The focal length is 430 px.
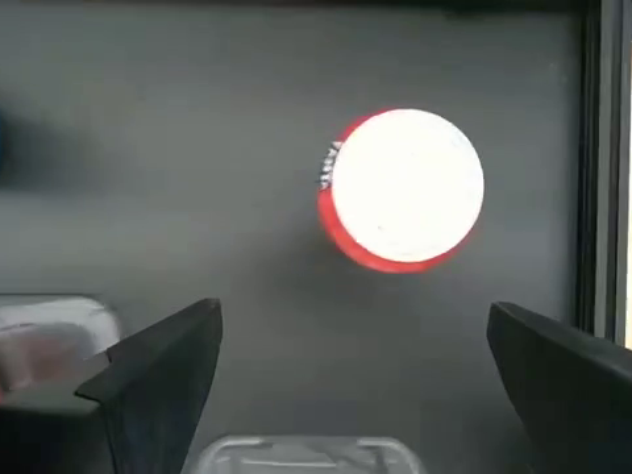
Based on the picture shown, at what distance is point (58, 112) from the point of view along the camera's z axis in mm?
276

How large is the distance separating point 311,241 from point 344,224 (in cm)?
12.3

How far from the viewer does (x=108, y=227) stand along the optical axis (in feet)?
0.906

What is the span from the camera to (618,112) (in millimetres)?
266

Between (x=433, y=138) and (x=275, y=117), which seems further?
(x=275, y=117)

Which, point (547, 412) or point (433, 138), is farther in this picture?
point (433, 138)

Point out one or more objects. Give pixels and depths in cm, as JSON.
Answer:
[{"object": "lone red can", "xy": [402, 188], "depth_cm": 15.6}]

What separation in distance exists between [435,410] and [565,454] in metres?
0.215

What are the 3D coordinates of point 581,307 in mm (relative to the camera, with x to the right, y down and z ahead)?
(172, 46, 274)

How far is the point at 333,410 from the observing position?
278 millimetres

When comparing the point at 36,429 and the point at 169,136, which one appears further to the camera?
the point at 169,136

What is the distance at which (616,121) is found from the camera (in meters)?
0.265

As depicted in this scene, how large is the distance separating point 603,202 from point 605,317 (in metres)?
0.072

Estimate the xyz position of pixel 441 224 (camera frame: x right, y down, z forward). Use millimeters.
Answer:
(46, -5, 156)

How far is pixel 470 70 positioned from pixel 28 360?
0.347 metres

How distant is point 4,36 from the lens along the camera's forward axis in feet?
0.906

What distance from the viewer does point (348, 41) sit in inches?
11.00

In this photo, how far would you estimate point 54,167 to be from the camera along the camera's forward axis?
276mm
